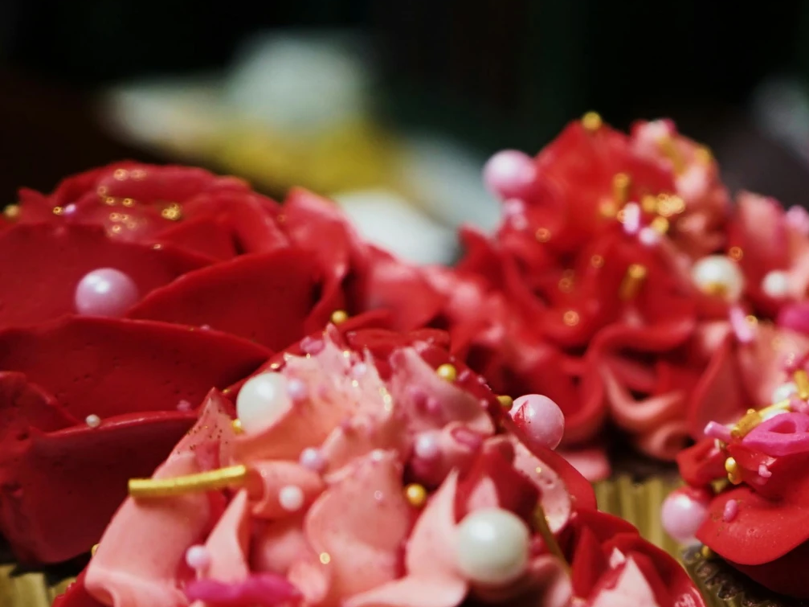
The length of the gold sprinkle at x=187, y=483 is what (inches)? 0.5 inches.
